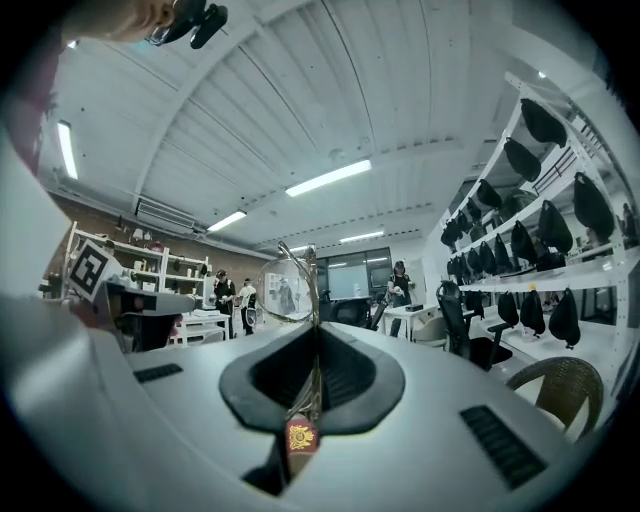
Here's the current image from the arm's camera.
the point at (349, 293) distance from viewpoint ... 501 centimeters
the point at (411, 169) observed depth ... 207 centimeters
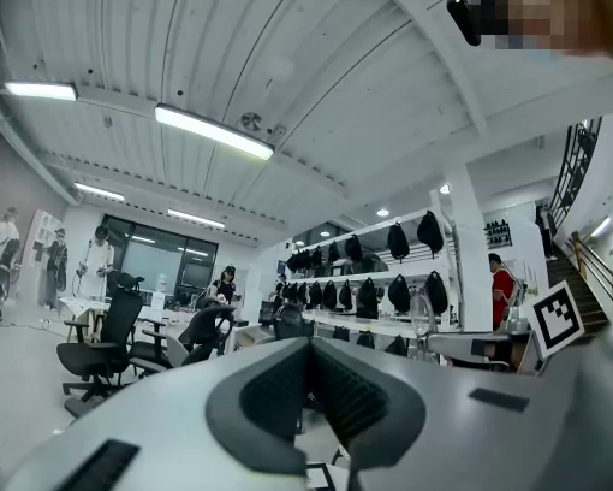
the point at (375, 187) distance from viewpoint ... 234 centimeters
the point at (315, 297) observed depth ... 193 centimeters
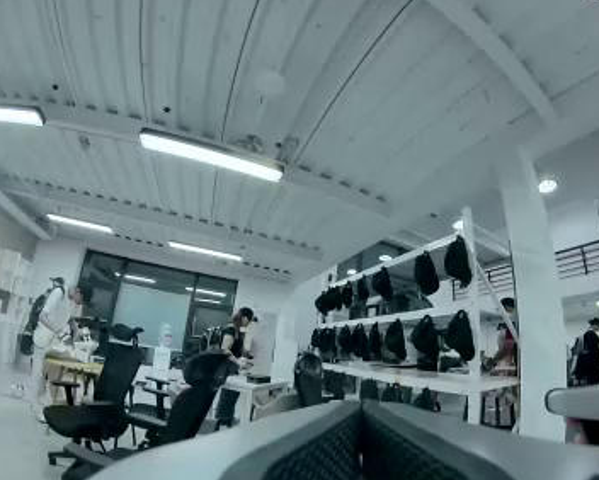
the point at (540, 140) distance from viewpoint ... 138 centimeters
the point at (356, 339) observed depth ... 191 centimeters
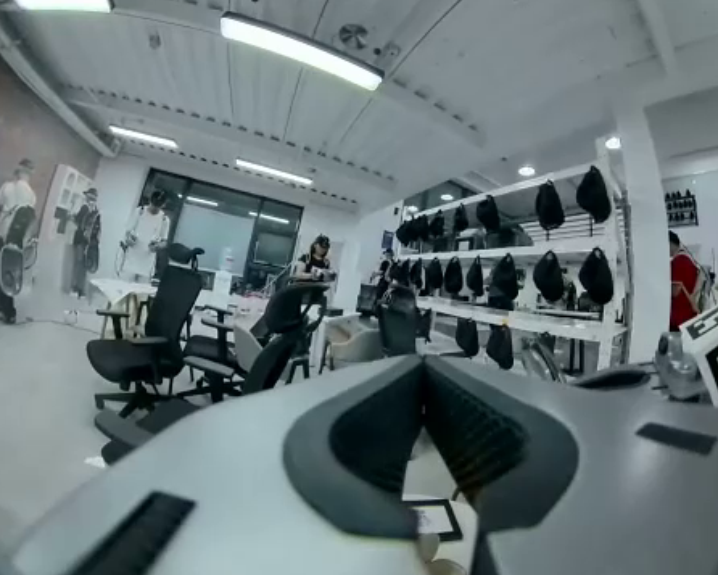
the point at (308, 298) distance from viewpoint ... 79 centimeters
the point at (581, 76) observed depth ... 90 centimeters
